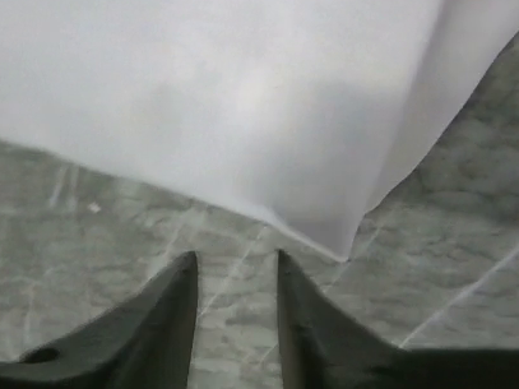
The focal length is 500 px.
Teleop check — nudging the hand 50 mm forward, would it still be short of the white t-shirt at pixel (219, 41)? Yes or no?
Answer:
No.
